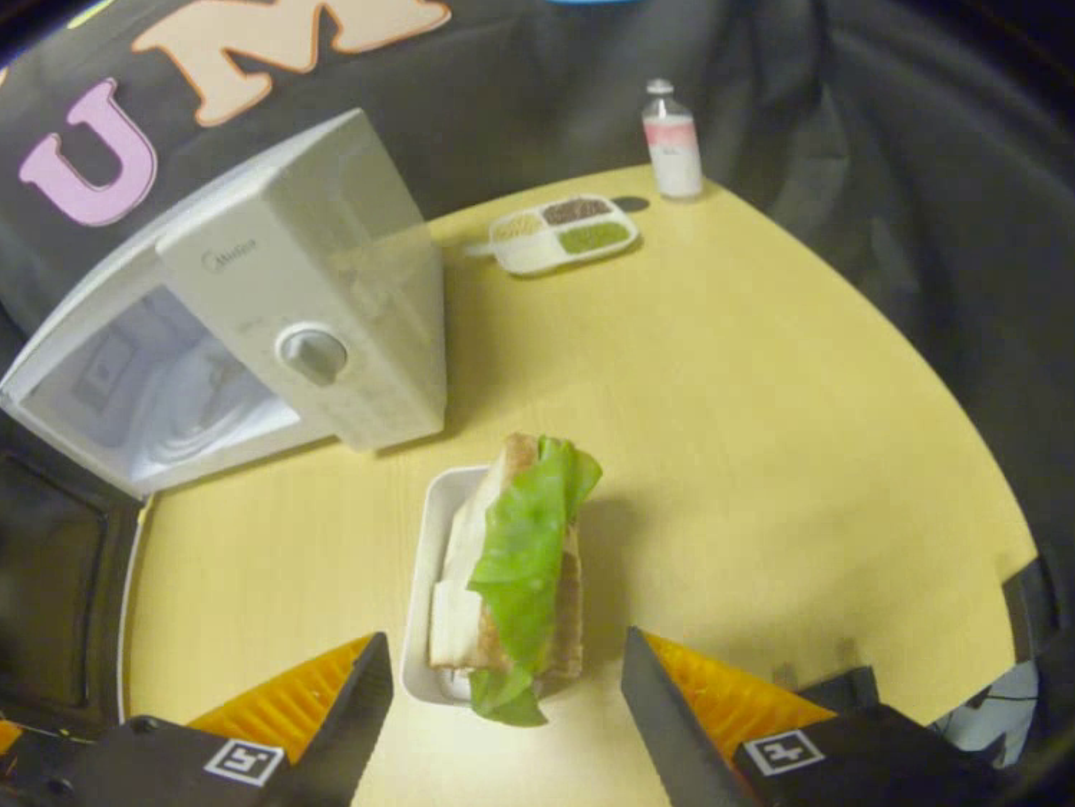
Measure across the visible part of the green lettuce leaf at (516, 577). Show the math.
Physical size: about 2.8 cm
Edges: (475, 568), (555, 586)
Apparent size = sqrt((555 - 475)^2 + (586 - 568)^2) = 82 px
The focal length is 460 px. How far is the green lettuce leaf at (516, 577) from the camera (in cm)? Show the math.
Distance = focal length * physical size / apparent size = 460 * 2.8 / 82 = 15.7 cm
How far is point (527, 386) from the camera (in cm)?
36.1
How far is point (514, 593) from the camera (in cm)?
14.2
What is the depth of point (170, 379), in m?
0.50
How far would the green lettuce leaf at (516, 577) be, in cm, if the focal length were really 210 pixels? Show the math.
Distance = focal length * physical size / apparent size = 210 * 2.8 / 82 = 7.2 cm
